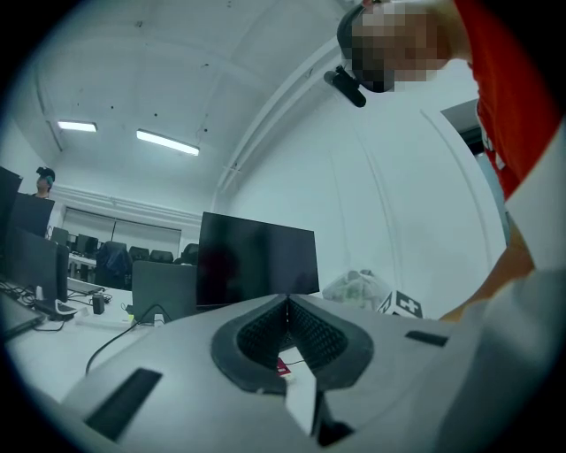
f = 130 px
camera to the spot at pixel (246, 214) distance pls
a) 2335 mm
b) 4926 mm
a)
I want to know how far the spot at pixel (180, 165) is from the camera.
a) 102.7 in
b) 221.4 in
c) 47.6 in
a)
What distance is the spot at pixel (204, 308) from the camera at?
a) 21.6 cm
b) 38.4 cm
b)
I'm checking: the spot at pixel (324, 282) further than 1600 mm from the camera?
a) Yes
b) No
b)
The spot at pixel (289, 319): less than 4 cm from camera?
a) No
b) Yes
a)
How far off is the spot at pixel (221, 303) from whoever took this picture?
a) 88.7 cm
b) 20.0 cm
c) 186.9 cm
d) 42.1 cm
d)
